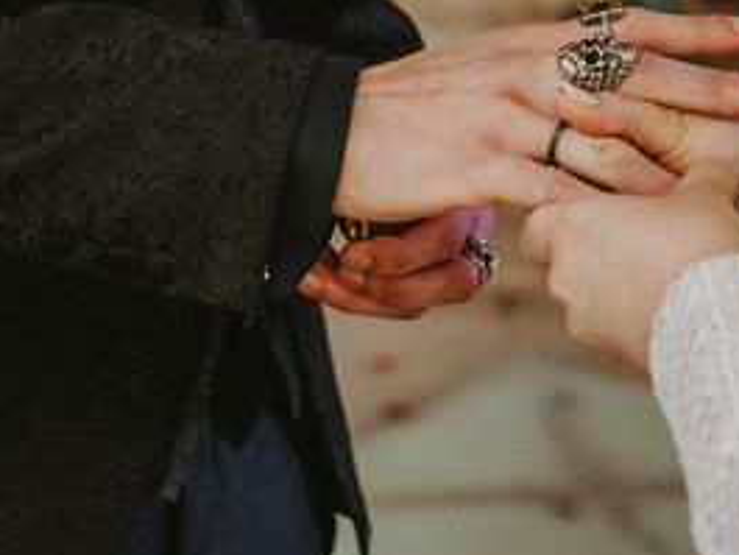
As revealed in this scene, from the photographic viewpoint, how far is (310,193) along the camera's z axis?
50.1 inches

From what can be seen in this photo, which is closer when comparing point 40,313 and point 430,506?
point 40,313

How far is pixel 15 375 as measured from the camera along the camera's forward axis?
4.69ft

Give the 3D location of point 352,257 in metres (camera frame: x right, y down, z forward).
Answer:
(-0.01, -0.01, 1.57)

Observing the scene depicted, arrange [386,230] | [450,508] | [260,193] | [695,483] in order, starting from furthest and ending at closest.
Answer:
[450,508]
[386,230]
[260,193]
[695,483]

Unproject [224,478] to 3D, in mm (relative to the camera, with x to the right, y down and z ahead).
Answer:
(-115, 160, 1680)

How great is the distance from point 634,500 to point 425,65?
3149 millimetres

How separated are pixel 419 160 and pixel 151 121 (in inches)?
6.7

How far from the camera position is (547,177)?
130 centimetres

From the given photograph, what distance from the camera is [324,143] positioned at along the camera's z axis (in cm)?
127

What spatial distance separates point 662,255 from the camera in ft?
3.69

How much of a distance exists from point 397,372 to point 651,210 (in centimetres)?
401

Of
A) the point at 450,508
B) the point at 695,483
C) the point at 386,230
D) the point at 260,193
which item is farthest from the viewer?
the point at 450,508

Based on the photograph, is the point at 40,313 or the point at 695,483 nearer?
the point at 695,483

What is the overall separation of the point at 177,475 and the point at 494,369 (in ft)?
12.1

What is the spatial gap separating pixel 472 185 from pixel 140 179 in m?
0.21

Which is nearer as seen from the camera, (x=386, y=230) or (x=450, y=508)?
(x=386, y=230)

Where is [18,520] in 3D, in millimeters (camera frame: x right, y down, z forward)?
(-236, 163, 1436)

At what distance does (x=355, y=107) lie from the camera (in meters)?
1.29

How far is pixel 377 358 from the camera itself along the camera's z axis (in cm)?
524

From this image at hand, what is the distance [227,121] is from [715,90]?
343mm

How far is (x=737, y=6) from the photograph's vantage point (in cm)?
997

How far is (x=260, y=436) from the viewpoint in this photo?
1.71 metres
